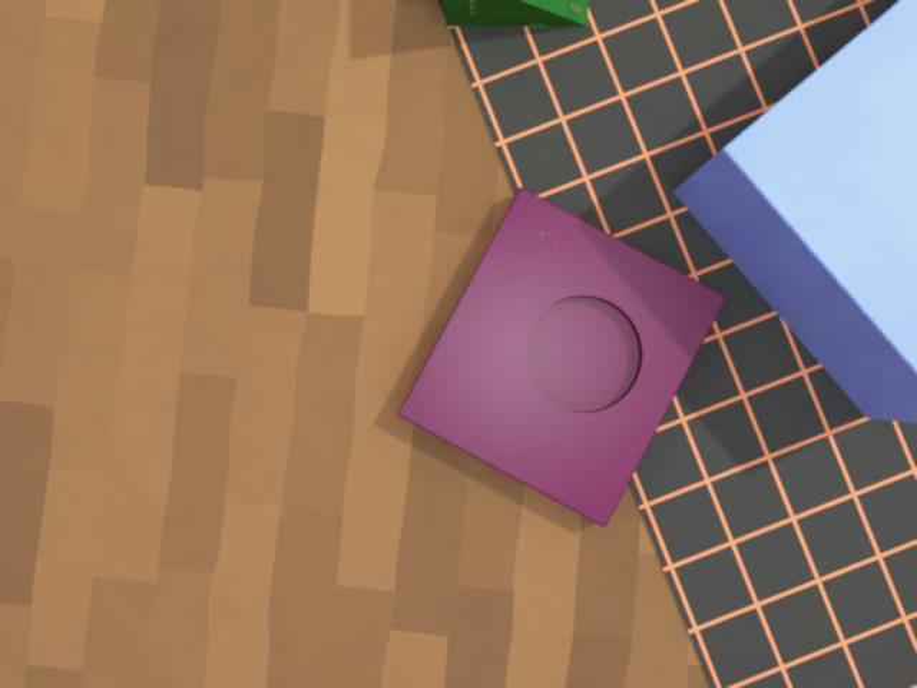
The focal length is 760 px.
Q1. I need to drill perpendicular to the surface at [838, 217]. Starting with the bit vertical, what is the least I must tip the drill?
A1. 0 deg

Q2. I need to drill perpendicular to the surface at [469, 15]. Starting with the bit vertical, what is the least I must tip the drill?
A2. 90 deg

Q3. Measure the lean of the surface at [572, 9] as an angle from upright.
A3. 54 deg

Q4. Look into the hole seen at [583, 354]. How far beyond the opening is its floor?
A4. 0.5 cm

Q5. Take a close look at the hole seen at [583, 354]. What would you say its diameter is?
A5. 3.9 cm

